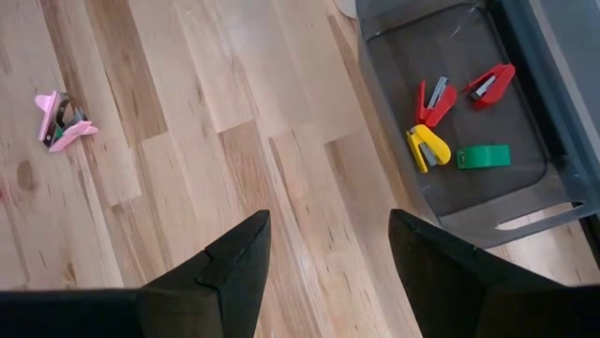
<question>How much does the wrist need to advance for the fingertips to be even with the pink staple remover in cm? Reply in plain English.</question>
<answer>About 18.3 centimetres, forward only.</answer>
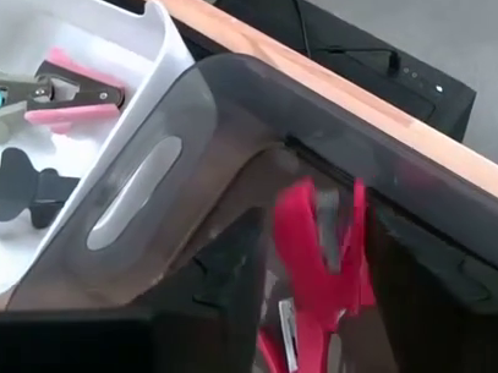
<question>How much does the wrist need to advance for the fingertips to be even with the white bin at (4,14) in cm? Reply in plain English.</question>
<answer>About 18.4 centimetres, forward only.</answer>
